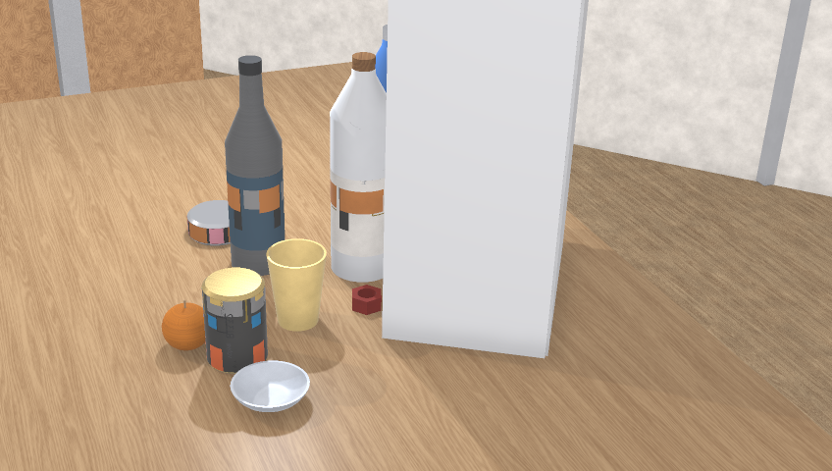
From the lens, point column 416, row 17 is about 4.0 feet away.
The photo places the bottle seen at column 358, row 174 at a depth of 4.9 feet.
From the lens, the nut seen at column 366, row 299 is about 4.9 feet away.
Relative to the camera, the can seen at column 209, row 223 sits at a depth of 5.3 feet.
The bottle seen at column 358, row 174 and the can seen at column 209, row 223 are 0.9 feet apart.
